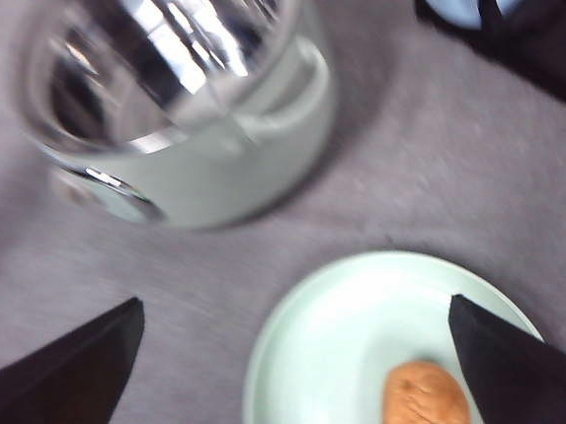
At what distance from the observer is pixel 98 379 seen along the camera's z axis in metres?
0.10

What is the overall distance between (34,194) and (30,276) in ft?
0.32

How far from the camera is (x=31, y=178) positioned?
50.7 cm

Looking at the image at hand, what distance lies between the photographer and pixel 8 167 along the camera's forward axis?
52.8cm

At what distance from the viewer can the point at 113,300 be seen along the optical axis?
0.41 metres

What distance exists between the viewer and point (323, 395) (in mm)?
312

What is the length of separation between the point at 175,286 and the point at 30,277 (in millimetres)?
162

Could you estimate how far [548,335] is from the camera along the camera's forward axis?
290 millimetres

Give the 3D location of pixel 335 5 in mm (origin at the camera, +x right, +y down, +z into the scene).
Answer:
(56, -223, 477)

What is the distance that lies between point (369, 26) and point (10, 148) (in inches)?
17.17

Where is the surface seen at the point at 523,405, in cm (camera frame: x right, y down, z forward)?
(4.8, 3.9, 8.9)

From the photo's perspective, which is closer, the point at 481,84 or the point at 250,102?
the point at 250,102

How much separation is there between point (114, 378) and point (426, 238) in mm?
279

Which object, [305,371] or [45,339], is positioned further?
[45,339]

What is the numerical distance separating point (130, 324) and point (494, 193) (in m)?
0.31

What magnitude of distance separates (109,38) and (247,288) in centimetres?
24.9

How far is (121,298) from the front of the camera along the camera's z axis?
1.324 feet

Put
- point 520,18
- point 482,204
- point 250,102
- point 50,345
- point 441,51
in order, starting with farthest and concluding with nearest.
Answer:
point 441,51, point 520,18, point 482,204, point 250,102, point 50,345

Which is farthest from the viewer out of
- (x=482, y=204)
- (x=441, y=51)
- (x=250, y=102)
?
(x=441, y=51)

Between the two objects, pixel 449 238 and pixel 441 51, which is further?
pixel 441 51

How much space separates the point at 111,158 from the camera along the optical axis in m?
0.29

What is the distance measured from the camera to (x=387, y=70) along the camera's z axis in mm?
420

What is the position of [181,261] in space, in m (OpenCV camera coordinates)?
(-0.090, 0.044, 0.400)
